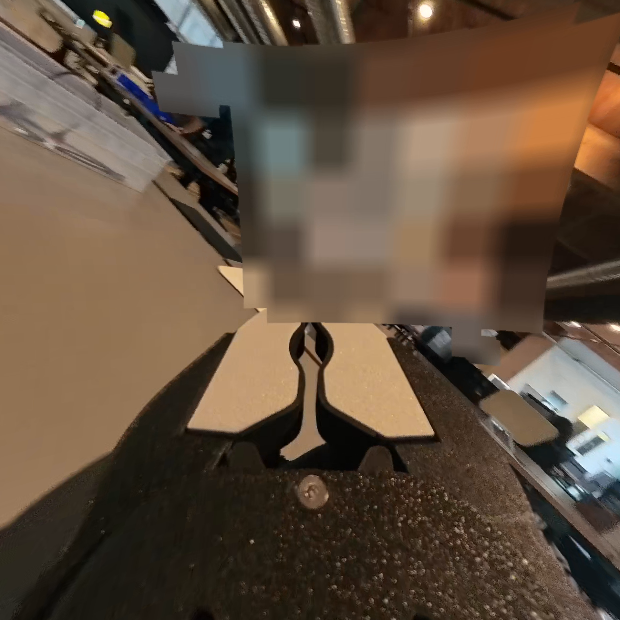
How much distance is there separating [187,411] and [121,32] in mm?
4325

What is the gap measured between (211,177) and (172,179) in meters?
1.973

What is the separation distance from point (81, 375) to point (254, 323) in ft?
0.628

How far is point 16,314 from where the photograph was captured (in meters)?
0.203

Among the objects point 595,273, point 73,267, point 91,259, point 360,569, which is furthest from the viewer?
point 595,273

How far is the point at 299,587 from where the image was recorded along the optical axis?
3.9 centimetres

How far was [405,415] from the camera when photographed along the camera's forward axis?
0.070m

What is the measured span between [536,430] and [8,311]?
214.9 cm

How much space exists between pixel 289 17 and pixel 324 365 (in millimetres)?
6702

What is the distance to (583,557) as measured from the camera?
1.615 metres

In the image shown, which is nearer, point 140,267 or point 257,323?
point 257,323

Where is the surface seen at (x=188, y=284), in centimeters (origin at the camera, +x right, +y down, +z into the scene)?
(-19.6, -4.1, 41.9)

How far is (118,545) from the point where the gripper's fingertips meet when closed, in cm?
11.7

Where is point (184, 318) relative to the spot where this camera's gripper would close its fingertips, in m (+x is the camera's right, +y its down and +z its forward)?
(-0.166, 0.020, 0.199)

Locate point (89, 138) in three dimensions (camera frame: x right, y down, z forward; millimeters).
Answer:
(-387, -301, 457)

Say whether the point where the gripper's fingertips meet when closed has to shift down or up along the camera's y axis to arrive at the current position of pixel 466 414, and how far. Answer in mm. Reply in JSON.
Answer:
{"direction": "down", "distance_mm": 36}

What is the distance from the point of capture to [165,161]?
1.816 feet

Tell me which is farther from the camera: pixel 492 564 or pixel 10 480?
pixel 10 480

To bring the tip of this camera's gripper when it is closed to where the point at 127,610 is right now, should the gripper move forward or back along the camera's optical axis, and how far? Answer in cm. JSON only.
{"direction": "back", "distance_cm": 10.8}

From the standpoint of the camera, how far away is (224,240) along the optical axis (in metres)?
0.752

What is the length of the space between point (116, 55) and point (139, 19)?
9.162ft

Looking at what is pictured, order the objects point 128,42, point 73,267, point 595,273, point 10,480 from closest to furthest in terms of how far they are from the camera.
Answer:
point 10,480 < point 73,267 < point 128,42 < point 595,273

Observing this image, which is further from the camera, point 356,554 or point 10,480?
point 10,480

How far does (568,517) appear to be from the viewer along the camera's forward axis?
1.344 metres

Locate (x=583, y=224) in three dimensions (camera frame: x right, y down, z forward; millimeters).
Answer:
(3640, -1134, 3467)

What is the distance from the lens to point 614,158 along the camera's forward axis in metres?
2.497

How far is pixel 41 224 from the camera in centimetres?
29.6
